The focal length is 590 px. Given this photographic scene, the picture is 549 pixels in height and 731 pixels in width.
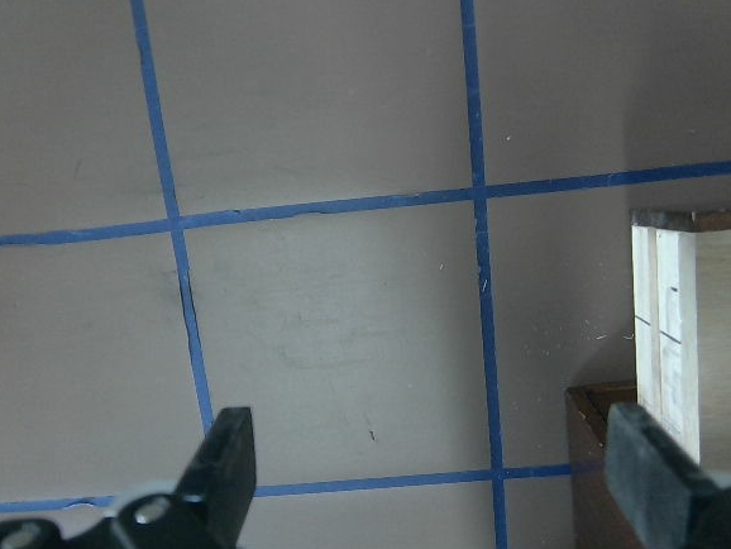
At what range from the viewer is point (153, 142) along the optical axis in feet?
1.51

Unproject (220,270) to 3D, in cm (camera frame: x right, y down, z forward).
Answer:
(-11.5, -0.4, 47.6)

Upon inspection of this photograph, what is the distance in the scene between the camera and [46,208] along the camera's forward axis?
477 millimetres

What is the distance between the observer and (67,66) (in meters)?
0.45

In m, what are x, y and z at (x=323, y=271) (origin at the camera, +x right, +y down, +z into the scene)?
(-0.033, -0.003, 0.470)

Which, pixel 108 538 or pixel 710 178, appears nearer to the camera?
pixel 108 538

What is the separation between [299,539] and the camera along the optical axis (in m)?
0.52

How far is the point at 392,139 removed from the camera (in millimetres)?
445

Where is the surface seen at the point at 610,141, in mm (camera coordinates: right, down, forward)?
(182, -100, 433)

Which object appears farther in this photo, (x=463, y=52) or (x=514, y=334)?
(x=514, y=334)

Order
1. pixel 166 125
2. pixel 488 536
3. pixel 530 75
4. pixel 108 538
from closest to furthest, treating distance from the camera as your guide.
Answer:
pixel 108 538 < pixel 530 75 < pixel 166 125 < pixel 488 536

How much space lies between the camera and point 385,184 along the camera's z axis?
452 mm

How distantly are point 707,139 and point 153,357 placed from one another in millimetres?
466

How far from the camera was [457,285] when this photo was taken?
0.46 meters

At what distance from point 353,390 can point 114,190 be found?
24.7 cm

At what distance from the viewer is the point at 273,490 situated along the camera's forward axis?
1.687ft

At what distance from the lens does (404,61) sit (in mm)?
433

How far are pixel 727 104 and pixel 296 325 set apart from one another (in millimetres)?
367

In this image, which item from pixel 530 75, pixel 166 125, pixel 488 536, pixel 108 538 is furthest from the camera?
pixel 488 536

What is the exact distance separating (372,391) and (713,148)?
0.32 metres

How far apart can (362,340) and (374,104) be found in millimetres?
185

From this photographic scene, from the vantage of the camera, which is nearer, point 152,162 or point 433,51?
point 433,51
